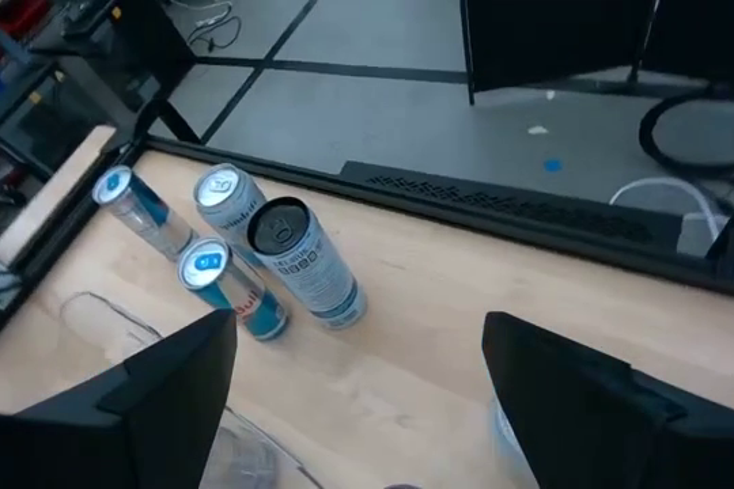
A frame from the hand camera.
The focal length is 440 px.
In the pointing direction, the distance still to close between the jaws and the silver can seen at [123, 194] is 15 inches.
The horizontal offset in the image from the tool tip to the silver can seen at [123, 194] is 9 inches to the left.
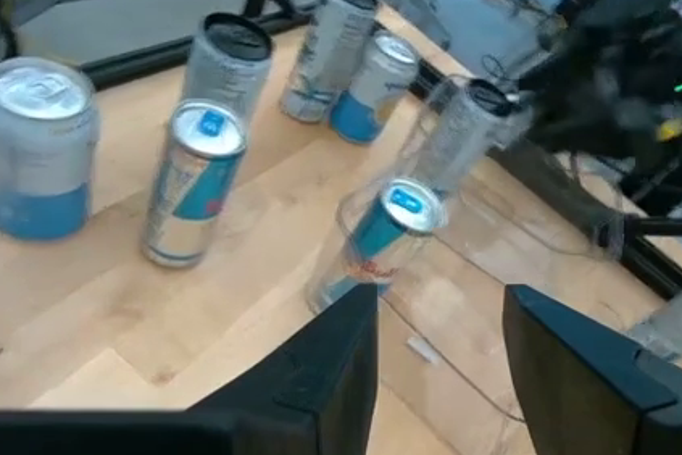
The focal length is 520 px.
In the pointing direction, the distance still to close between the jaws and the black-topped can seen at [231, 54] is 12 inches.
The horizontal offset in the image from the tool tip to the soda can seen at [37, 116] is 9 inches to the left.
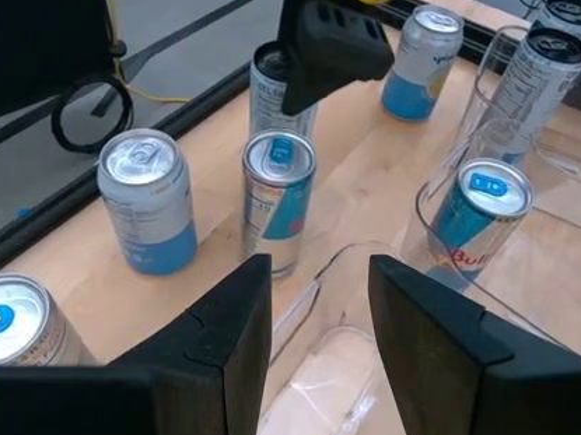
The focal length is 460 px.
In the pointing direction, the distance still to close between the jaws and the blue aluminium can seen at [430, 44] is 16 inches.
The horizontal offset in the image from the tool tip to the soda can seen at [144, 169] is 4 inches to the left.
